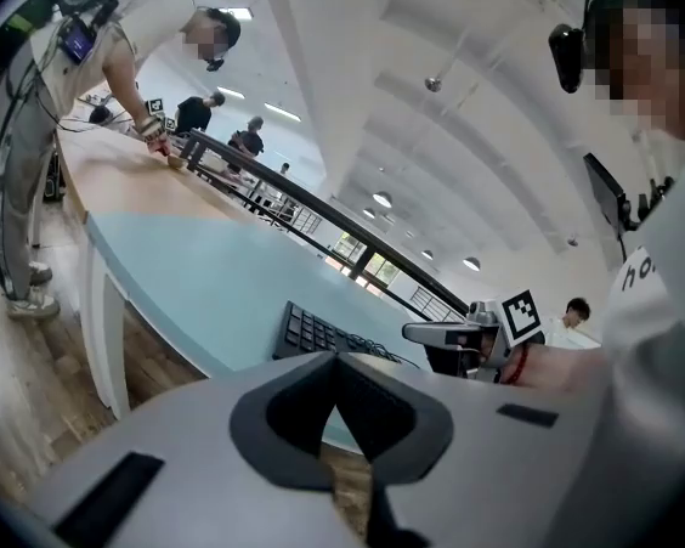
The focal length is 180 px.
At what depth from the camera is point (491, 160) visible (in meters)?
2.600

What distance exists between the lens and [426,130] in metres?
2.960

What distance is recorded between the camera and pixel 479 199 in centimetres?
383.4

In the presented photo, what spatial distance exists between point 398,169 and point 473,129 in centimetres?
267.9

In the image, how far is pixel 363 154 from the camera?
16.760 ft

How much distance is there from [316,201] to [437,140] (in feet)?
12.328

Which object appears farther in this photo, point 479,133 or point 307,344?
point 479,133

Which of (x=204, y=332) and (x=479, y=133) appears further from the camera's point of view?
(x=479, y=133)

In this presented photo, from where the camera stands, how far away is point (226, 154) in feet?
3.245

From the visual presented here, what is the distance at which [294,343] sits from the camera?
8.69 inches

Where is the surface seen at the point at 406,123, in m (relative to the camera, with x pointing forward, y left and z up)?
(3.091, -1.392, 3.168)

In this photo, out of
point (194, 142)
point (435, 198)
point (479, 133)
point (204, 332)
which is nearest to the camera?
point (204, 332)

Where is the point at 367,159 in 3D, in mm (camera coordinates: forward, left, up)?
(5216, -826, 3633)

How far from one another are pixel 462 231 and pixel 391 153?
3469 millimetres

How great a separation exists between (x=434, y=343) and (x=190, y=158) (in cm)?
178.8

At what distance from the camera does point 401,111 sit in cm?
282.1

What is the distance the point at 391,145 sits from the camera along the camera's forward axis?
4034 millimetres
